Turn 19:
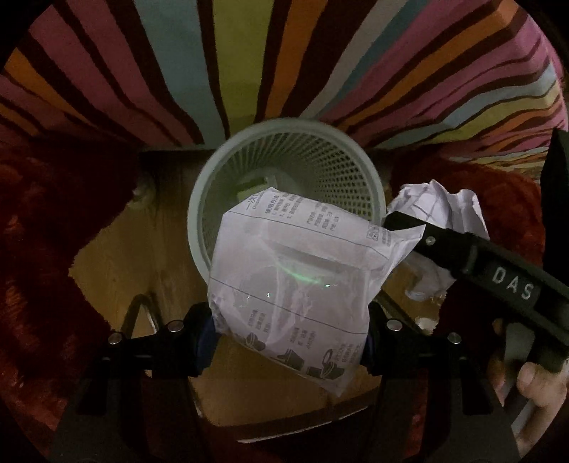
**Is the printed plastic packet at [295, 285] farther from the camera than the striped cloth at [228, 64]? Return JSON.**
{"value": false}

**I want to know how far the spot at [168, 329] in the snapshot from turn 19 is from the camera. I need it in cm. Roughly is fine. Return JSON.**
{"value_cm": 7}

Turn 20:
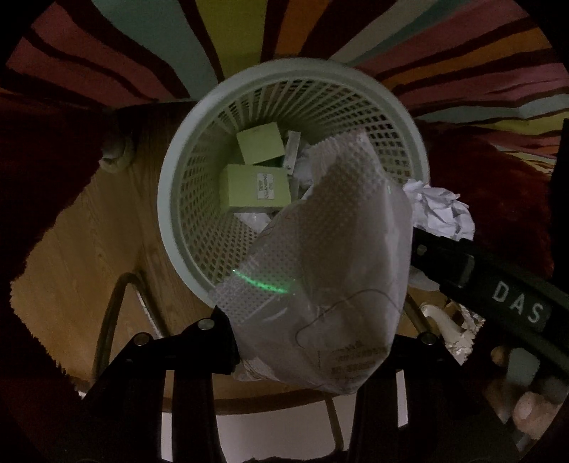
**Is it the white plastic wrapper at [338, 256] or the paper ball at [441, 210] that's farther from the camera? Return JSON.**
{"value": "paper ball"}

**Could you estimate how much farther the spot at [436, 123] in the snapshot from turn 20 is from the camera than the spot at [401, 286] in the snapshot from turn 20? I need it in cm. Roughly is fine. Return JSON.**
{"value_cm": 20}

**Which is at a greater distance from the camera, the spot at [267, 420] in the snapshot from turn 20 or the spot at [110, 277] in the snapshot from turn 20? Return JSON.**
{"value": "spot at [267, 420] in the snapshot from turn 20"}

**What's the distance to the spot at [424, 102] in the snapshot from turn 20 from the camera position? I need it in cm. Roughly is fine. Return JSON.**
{"value_cm": 16}

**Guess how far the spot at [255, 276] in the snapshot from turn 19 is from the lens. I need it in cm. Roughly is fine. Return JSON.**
{"value_cm": 8}

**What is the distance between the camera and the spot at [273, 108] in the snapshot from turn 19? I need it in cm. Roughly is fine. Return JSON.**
{"value_cm": 18}

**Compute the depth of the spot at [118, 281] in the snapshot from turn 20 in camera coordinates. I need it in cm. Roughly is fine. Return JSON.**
{"value_cm": 31}

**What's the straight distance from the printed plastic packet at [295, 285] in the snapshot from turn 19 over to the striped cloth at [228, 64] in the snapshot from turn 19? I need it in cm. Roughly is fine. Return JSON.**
{"value_cm": 14}

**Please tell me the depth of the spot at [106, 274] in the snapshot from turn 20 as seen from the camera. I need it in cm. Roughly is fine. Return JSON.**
{"value_cm": 37}

